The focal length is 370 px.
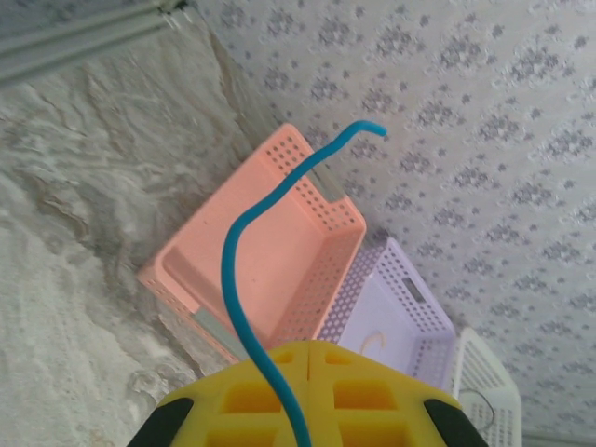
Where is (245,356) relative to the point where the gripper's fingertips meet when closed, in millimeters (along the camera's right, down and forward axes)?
(-61, 102, 286)

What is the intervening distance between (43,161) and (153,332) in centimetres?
21.3

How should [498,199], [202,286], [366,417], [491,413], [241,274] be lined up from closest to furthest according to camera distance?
[366,417] → [202,286] → [241,274] → [498,199] → [491,413]

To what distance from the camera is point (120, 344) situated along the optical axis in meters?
0.38

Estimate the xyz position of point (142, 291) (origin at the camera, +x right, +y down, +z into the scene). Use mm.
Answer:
(-178, 76, 406)

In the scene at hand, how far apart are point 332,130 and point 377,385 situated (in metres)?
0.58

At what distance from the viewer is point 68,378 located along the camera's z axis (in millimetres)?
340

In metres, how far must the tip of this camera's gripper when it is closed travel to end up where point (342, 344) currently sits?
0.53

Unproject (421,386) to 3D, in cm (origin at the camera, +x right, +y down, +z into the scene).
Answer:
(2.2, 3.0, 6.7)

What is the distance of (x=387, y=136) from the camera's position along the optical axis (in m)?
0.58

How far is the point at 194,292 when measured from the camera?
0.44 m

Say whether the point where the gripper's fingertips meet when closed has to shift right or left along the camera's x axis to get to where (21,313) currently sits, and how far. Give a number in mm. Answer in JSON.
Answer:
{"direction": "left", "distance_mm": 256}

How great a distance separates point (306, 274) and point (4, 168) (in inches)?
15.55

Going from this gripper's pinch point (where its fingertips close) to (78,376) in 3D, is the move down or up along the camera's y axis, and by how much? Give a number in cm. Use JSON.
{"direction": "down", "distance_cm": 11.1}

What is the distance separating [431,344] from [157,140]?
0.60 meters

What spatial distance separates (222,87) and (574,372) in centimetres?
83.9

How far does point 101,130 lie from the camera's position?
1.378 feet

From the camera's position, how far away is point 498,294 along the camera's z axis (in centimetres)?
67.4

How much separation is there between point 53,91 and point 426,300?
2.117 ft

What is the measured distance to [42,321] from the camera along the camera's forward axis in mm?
337

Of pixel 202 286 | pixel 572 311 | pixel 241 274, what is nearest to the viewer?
pixel 202 286

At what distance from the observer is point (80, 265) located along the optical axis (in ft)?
1.21

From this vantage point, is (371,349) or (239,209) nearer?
(239,209)

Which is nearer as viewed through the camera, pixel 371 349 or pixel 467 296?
pixel 371 349

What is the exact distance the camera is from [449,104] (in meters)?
0.51

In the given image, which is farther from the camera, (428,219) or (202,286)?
(428,219)

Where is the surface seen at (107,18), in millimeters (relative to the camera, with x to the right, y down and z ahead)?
(-259, -274, 480)
